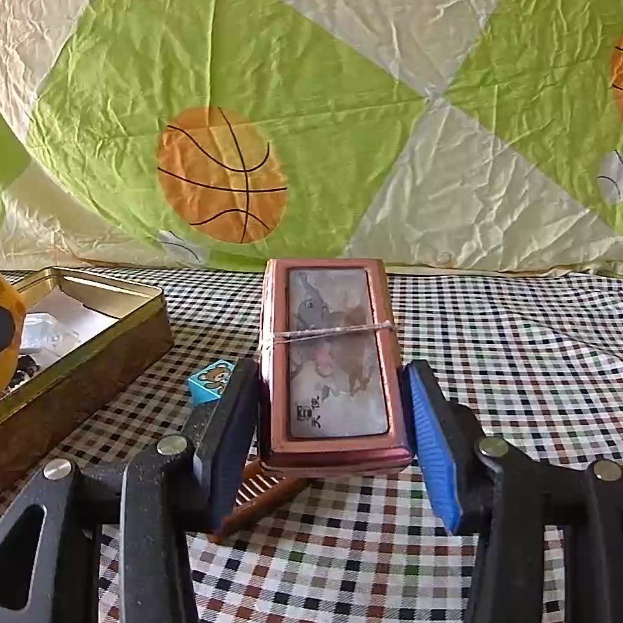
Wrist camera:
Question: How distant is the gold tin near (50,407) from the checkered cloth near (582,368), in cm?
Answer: Around 39.6 centimeters.

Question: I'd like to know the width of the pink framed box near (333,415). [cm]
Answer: Around 4.0 centimeters.

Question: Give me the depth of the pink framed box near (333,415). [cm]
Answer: Around 10.2 centimeters.

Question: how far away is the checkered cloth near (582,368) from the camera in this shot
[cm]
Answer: Around 27.6 centimeters.

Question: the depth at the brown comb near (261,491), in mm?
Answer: Around 177 millimeters.

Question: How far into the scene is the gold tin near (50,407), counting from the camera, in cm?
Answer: Around 19.5 centimeters.

